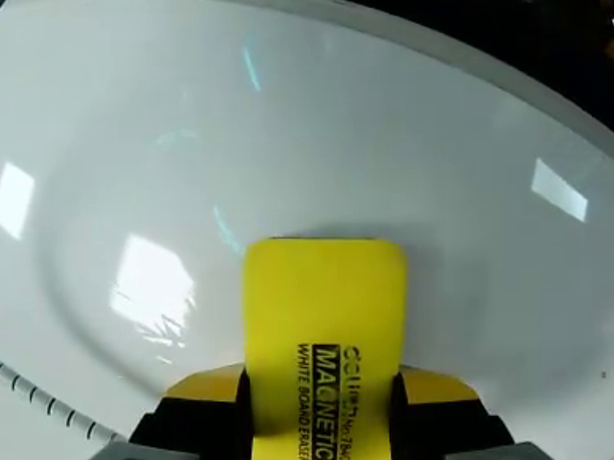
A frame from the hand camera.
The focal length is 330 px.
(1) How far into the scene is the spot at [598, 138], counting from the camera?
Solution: 12 cm
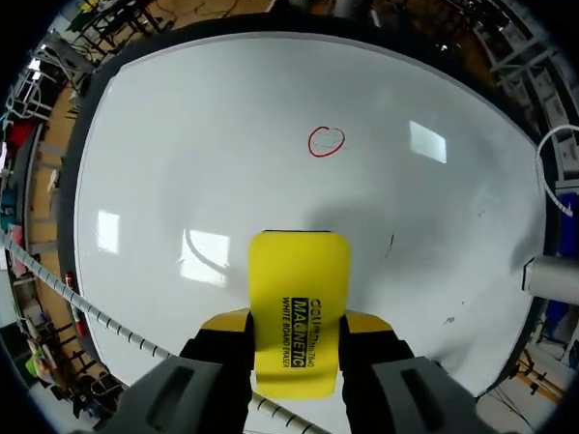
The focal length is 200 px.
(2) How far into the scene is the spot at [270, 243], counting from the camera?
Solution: 9 cm
